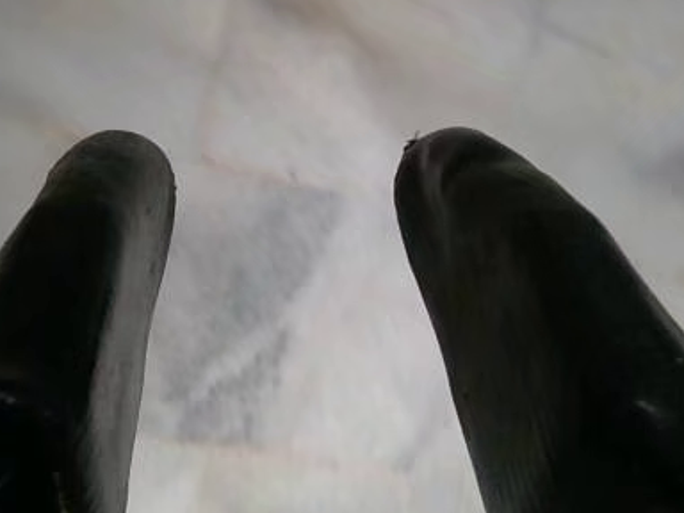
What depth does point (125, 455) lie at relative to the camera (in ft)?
0.268

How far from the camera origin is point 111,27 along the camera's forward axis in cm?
59.5

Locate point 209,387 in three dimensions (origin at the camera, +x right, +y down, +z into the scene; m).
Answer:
(-0.122, 0.119, 0.646)

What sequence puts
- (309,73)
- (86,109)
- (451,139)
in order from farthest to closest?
(309,73), (86,109), (451,139)

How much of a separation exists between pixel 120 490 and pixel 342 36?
608 mm

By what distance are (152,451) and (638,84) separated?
1.945 feet

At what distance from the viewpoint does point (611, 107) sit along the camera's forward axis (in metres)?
0.731

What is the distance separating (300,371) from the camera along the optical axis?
66.5 centimetres

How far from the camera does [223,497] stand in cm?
65.7

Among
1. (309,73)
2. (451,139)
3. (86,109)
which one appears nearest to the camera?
(451,139)

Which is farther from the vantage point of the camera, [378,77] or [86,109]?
[378,77]

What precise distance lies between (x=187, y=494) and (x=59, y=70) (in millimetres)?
395

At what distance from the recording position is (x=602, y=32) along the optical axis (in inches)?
28.51

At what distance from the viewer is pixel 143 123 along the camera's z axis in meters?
0.609

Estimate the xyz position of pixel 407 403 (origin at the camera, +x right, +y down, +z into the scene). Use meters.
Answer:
(0.060, 0.139, 0.692)

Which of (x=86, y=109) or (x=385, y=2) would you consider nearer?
(x=86, y=109)

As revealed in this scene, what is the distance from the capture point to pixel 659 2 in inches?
29.80

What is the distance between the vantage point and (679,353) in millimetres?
74

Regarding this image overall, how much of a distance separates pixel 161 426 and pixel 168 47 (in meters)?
0.338

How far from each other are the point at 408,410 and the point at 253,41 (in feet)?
1.218

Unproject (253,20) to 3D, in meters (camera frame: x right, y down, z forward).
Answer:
(-0.079, -0.210, 0.625)

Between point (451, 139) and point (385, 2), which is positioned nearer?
point (451, 139)

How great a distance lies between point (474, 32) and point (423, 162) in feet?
2.049
